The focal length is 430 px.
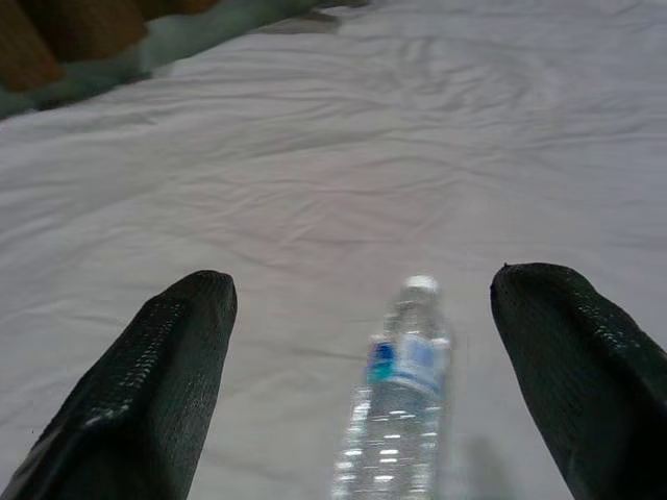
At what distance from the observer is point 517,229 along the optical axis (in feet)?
1.370

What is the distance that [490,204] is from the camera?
44.8 cm

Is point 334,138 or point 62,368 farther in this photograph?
point 334,138

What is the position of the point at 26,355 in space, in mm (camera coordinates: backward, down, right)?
(-374, 94, -279)

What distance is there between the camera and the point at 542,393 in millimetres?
80

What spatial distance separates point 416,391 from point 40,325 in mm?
354

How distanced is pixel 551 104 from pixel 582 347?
597mm

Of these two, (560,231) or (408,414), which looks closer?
(408,414)

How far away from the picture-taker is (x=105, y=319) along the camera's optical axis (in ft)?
1.292

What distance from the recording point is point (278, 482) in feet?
0.915

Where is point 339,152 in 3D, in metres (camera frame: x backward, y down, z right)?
(-0.545, -0.126, 0.001)

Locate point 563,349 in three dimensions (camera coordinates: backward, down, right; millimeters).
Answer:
(-72, 17, 39)

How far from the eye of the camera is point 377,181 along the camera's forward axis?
1.625ft

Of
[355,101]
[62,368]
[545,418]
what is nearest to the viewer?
[545,418]

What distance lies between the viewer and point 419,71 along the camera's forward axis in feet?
2.220

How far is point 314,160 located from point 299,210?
9.5 cm

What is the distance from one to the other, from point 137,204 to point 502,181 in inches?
16.96

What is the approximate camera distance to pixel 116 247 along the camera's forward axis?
1.512 ft

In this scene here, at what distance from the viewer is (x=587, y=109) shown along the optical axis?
544 mm

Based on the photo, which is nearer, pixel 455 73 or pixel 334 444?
pixel 334 444

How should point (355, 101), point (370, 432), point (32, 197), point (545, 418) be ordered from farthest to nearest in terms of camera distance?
point (355, 101) > point (32, 197) > point (370, 432) > point (545, 418)

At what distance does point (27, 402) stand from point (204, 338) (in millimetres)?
365

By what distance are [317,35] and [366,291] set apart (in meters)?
0.632
